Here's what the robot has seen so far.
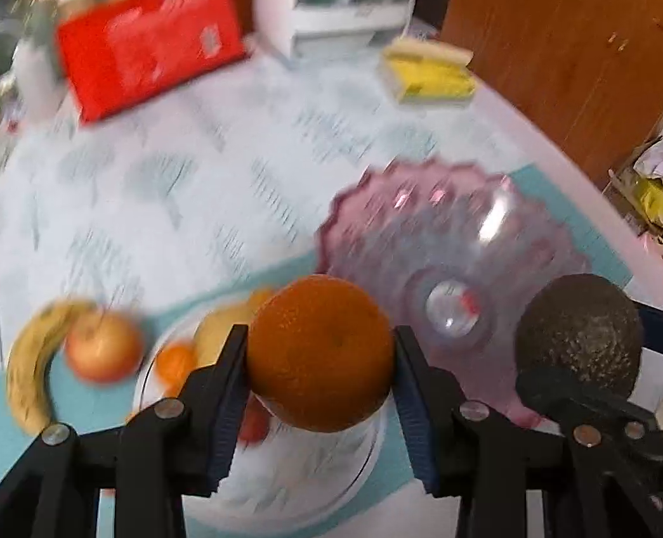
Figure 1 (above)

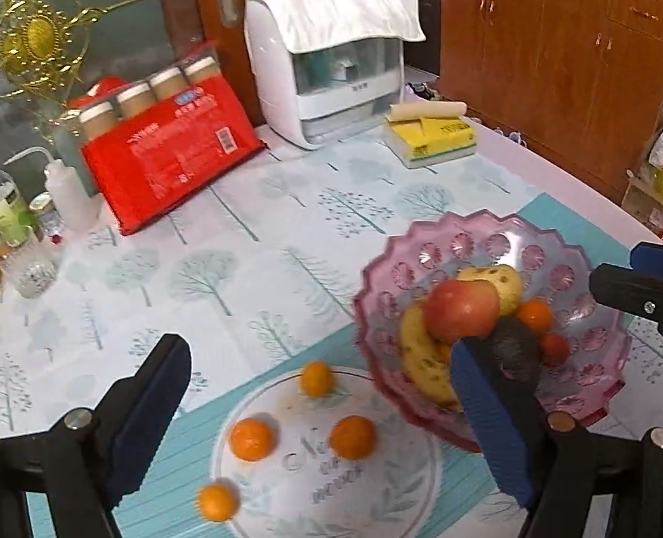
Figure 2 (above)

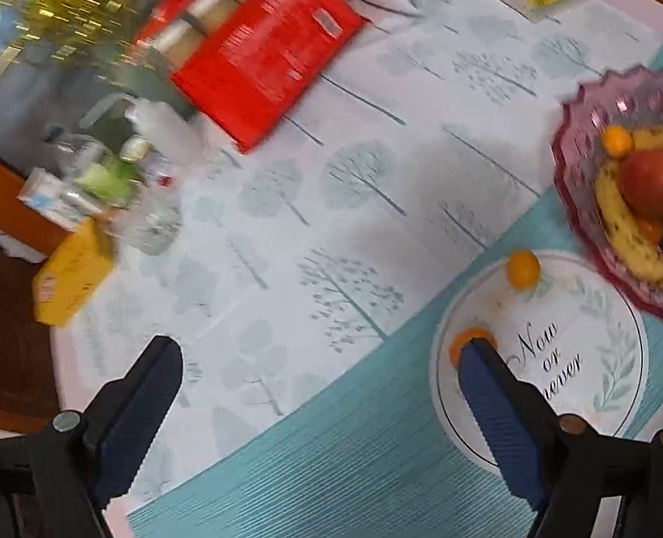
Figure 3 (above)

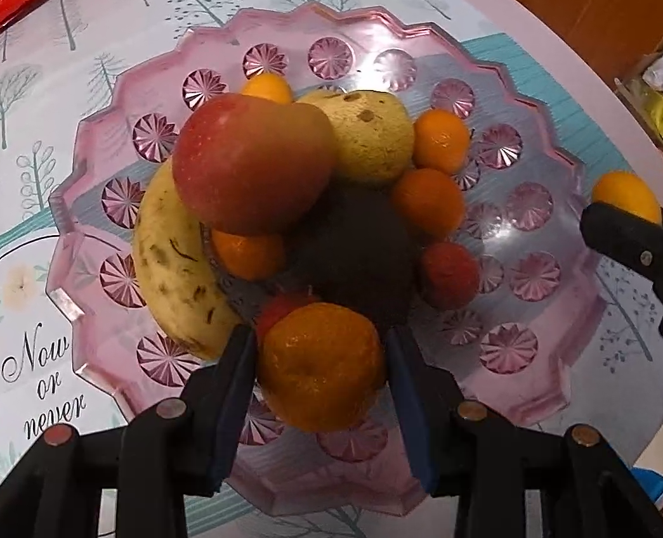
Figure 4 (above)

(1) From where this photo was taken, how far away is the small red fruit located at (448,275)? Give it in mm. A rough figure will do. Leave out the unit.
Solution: 180
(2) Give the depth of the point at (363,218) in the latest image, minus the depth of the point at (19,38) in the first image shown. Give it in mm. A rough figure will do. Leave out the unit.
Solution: -181
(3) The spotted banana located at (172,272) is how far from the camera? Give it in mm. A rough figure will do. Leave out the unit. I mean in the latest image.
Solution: 151
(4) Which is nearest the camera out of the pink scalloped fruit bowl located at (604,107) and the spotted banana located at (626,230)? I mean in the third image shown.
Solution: spotted banana
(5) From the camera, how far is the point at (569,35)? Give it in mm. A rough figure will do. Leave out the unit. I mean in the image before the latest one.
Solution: 392
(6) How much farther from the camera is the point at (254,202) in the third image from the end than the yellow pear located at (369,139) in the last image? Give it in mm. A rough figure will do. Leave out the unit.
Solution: 405
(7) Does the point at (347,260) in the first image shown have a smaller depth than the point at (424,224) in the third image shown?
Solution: yes
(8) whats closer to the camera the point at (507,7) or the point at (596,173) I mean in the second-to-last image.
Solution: point at (596,173)
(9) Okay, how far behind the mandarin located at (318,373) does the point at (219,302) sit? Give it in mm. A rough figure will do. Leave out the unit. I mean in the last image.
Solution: 55
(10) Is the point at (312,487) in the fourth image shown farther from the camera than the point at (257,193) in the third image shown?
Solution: no
